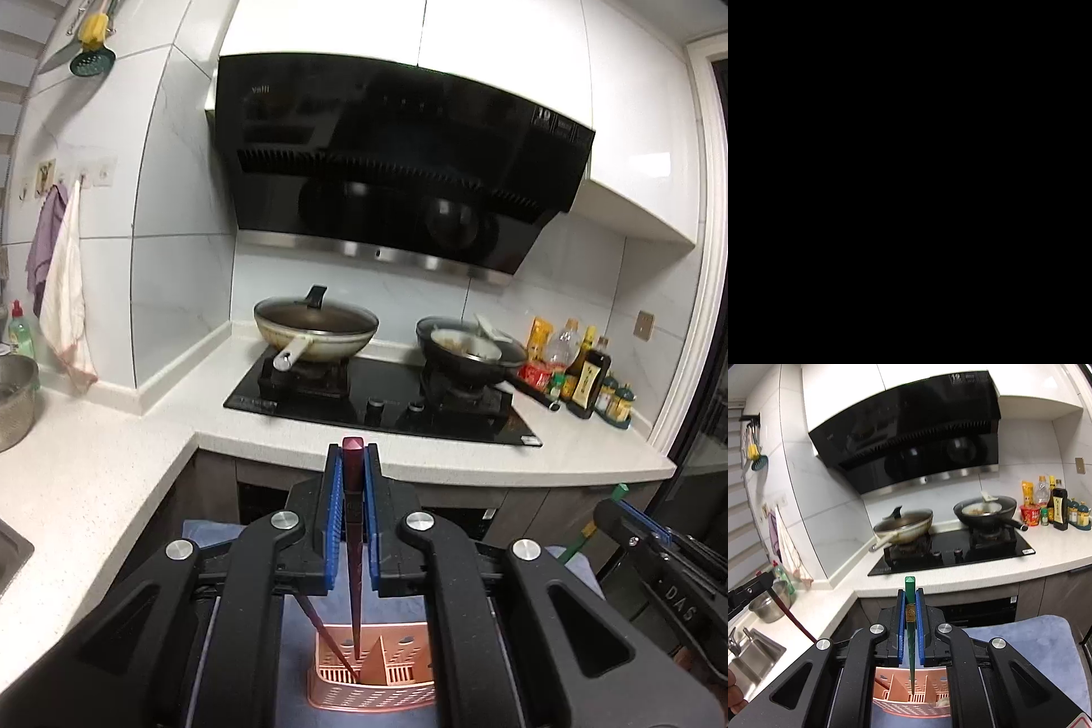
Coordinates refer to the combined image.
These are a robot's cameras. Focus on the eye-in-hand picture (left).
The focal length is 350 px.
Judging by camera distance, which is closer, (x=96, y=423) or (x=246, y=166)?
(x=96, y=423)

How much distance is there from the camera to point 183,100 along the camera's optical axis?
1.563 feet

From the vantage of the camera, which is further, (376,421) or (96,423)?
(376,421)

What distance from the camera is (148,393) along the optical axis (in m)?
0.62

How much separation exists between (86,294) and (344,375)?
0.67 metres

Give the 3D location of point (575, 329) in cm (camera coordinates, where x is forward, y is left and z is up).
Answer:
(106.8, -76.4, 12.3)

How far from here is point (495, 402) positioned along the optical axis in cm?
92.8

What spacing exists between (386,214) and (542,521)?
3.045 ft

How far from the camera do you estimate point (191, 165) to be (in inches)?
24.32

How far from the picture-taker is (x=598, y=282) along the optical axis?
1.10 m

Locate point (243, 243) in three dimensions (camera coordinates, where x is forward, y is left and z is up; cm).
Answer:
(104.2, 39.7, 40.2)

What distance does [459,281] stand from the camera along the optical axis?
110.3 cm

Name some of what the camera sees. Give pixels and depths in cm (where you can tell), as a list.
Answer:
- pink slotted utensil holder (380, 679)
- black hob (380, 397)
- lidded wok (315, 331): 77.6 cm
- dark red chopstick (353, 537)
- dark pan (469, 350)
- white counter (89, 476): 40.4 cm

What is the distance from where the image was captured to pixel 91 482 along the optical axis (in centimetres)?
39.5

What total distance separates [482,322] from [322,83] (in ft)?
2.28

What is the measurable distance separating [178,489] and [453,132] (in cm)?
94.3

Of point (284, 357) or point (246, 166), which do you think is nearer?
point (284, 357)

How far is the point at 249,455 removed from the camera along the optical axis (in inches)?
24.51
